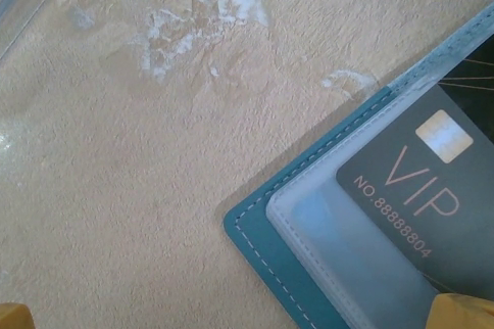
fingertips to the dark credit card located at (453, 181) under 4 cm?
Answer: nope
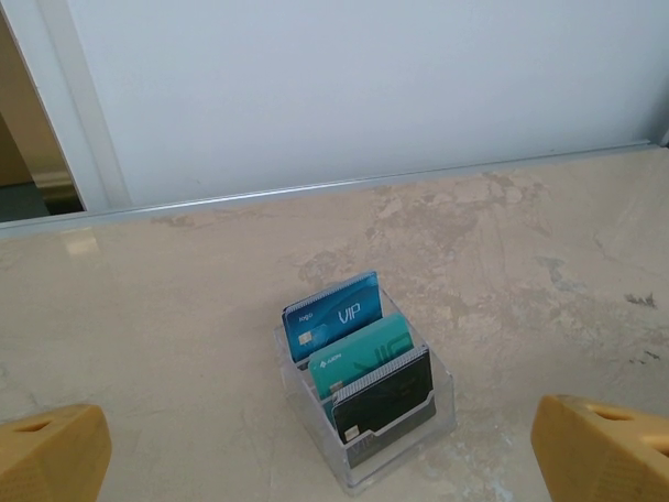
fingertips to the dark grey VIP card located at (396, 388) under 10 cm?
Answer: nope
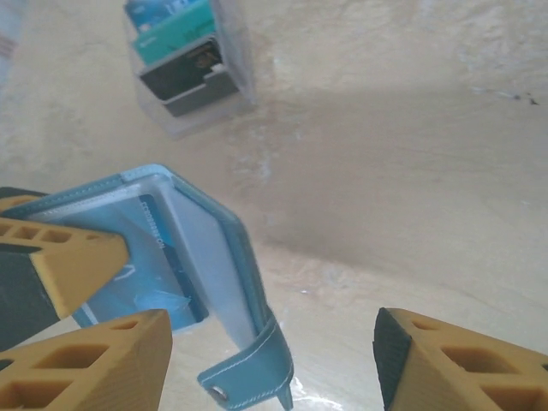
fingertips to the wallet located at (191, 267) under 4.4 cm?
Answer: nope
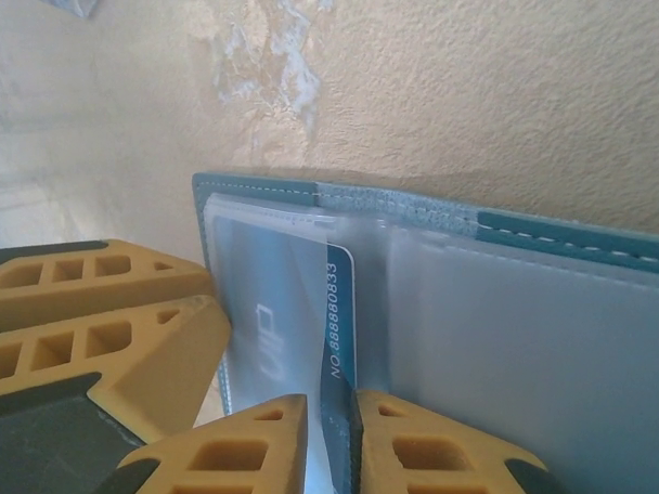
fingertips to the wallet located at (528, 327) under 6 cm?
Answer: yep
